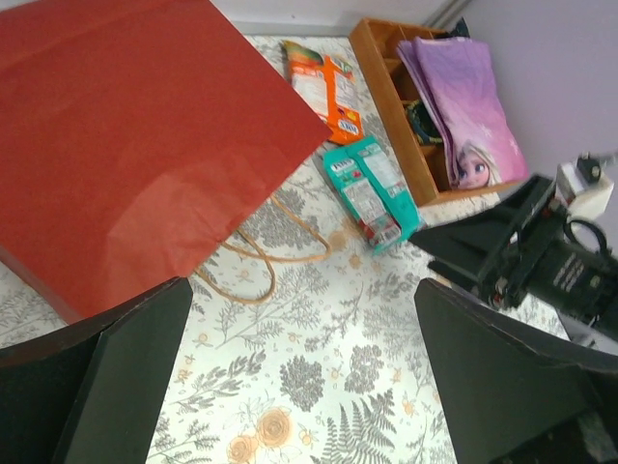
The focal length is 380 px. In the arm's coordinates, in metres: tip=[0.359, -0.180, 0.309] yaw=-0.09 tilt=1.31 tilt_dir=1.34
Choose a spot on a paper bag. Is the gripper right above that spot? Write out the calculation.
Paper bag: pixel (151, 130)
Going straight down, the gripper lands at: (172, 352)
Gap right in the image ≈ -0.063 m
Gap up in the image ≈ 0.168 m
Image right, in the arm's axes = (cos(yaw), sin(yaw)) = (cos(-0.09), sin(-0.09)) = (0.996, -0.090)
Image up, in the arm's axes = (-sin(yaw), cos(yaw)) = (0.090, 0.996)
Move = gap right × image right + gap up × image up = -0.063 × (0.996, -0.090) + 0.168 × (0.090, 0.996) = (-0.048, 0.173) m
Goal = tip + move = (0.359, -0.180) + (-0.048, 0.173) = (0.311, -0.007) m
Length of the move = √((-0.048)² + 0.173²) = 0.180 m
Lined up (within 0.02 m)? 0.180 ≥ 0.02, so no
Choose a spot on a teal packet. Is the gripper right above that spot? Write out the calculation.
Teal packet: pixel (372, 190)
Going straight down, the gripper lands at: (172, 352)
Gap right in the image ≈ 0.247 m
Gap up in the image ≈ 0.242 m
Image right, in the arm's axes = (cos(yaw), sin(yaw)) = (cos(-0.09), sin(-0.09)) = (0.996, -0.090)
Image up, in the arm's axes = (-sin(yaw), cos(yaw)) = (0.090, 0.996)
Move = gap right × image right + gap up × image up = 0.247 × (0.996, -0.090) + 0.242 × (0.090, 0.996) = (0.268, 0.219) m
Goal = tip + move = (0.359, -0.180) + (0.268, 0.219) = (0.627, 0.039) m
Length of the move = √(0.268² + 0.219²) = 0.346 m
Lined up (within 0.02 m)? 0.346 ≥ 0.02, so no
